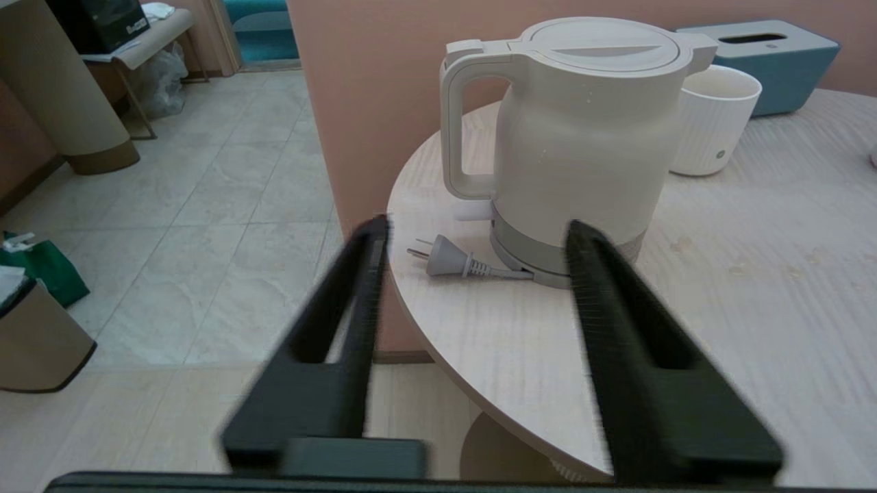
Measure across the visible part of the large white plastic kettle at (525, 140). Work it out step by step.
True span ≈ 17.4 cm
Edge pixels: (441, 124), (668, 168)
Span in the image = √((668 − 441)² + (168 − 124)²) = 231 px
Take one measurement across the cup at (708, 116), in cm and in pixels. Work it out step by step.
True span ≈ 13.1 cm
Edge pixels: (684, 174), (730, 67)
Span in the image = √((730 − 684)² + (174 − 67)²) = 116 px
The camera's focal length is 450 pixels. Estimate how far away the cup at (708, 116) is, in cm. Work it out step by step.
Distance from the camera = focal length × true span / span in the image = 450 × 13.1 / 116 = 50.8 cm
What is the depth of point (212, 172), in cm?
193.7
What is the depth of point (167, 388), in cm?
119.7
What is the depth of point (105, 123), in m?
1.84
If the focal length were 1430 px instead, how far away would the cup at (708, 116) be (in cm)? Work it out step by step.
Distance from the camera = focal length × true span / span in the image = 1430 × 13.1 / 116 = 161.5 cm
